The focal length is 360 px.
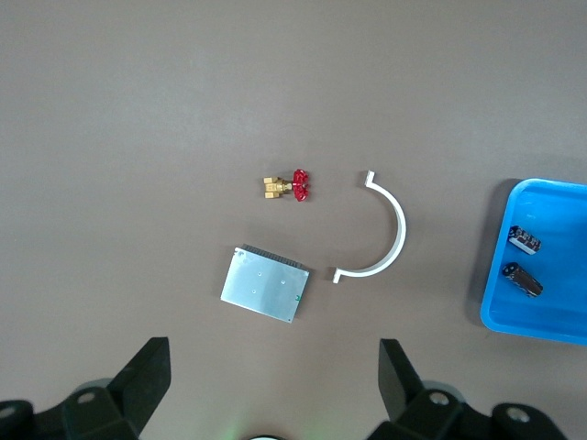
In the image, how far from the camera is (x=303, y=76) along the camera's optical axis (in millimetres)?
575

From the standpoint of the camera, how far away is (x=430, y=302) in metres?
0.628

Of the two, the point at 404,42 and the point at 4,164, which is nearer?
the point at 404,42

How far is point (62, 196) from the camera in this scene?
63.1 cm

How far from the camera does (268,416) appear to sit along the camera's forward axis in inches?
26.94

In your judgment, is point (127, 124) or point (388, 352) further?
point (127, 124)

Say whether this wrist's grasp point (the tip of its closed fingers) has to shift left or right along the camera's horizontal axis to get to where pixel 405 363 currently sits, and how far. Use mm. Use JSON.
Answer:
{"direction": "right", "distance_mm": 50}

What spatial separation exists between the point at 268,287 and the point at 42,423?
50.3cm

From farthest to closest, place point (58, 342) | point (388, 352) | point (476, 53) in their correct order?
1. point (58, 342)
2. point (476, 53)
3. point (388, 352)

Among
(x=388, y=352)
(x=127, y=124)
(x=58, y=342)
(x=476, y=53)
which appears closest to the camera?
(x=388, y=352)

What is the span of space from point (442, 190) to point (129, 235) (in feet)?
1.810

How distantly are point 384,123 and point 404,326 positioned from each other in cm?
35.8

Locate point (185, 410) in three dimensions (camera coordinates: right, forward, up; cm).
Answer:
(-21.7, 69.2, -36.6)

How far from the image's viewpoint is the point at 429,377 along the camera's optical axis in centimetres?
65.2

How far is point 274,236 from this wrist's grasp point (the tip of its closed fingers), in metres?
0.461

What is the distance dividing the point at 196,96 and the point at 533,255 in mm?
629

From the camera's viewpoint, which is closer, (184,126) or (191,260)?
(184,126)

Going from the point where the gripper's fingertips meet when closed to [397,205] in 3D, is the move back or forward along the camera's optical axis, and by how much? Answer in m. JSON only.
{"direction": "forward", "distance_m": 0.413}

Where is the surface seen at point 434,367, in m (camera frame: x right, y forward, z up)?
(0.253, 0.648, -0.263)

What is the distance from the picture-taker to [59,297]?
0.665 m

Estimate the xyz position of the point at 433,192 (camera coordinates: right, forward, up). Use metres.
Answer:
(0.230, 0.595, 0.053)

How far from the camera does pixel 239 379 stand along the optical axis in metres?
0.674

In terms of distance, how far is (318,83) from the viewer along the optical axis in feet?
1.889

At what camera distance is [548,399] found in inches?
25.46

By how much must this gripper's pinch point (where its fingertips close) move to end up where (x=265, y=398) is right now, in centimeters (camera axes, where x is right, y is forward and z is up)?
(-4.9, 51.3, -27.2)

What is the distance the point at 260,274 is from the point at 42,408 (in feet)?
1.778

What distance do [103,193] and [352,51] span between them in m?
0.490
